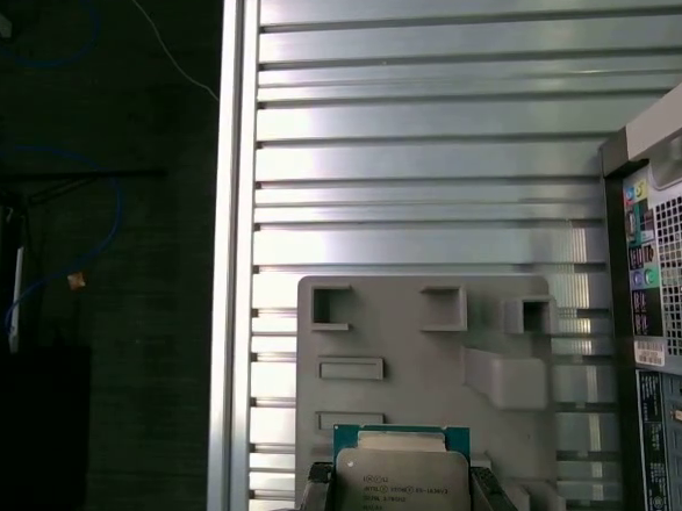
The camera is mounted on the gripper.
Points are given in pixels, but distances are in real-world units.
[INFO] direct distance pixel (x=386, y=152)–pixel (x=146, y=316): 1.096 metres
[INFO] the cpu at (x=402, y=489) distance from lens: 0.138 metres
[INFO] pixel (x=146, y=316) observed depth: 1.311 metres
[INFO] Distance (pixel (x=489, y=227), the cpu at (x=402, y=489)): 0.322 metres
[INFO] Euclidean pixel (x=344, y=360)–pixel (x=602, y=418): 0.228 metres
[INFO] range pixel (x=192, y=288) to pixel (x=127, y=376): 0.315 metres
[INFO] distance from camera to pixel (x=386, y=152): 0.438 metres
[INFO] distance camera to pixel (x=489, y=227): 0.422 metres
